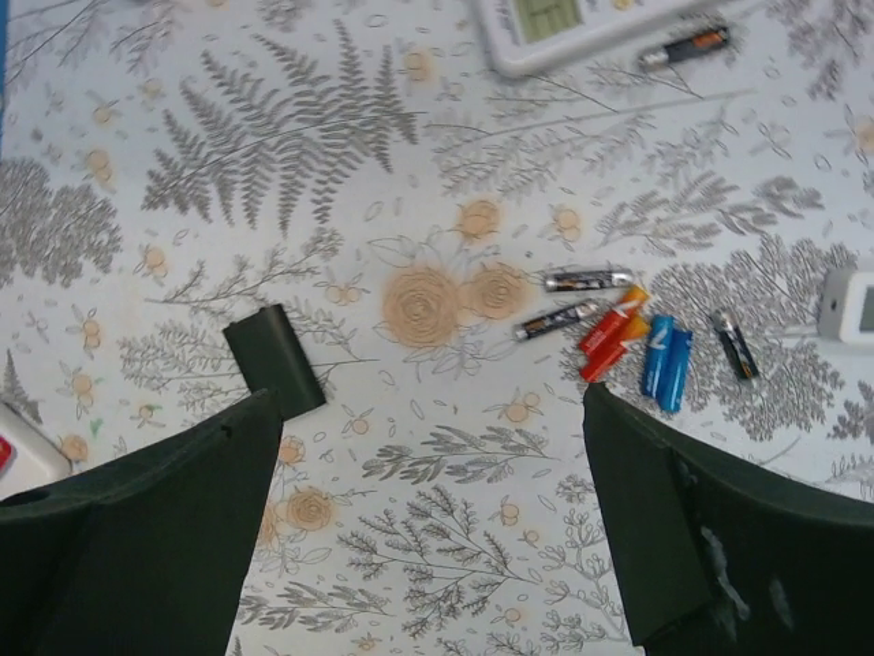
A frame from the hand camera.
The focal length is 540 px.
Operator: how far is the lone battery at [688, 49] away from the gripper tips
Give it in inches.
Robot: Approx. 8.5 in
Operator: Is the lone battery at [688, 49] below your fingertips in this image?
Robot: No
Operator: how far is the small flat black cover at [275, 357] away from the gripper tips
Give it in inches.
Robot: Approx. 6.8 in
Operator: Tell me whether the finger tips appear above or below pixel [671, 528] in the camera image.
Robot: Above
